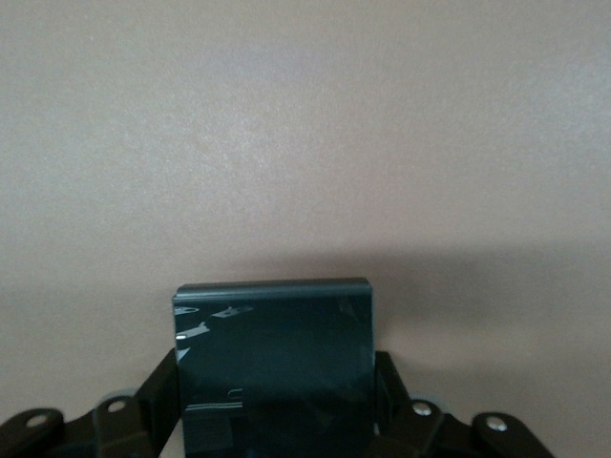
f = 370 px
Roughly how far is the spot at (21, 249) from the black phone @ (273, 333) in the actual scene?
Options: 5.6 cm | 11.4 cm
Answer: 11.4 cm
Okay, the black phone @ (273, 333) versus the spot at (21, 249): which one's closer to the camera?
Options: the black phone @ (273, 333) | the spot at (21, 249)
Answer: the black phone @ (273, 333)
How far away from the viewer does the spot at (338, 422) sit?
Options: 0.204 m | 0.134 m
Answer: 0.134 m
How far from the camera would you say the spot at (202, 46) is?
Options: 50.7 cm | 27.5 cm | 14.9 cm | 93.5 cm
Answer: 14.9 cm
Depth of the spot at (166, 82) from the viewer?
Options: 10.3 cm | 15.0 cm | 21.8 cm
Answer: 15.0 cm
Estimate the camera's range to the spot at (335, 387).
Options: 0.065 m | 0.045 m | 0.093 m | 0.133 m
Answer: 0.133 m
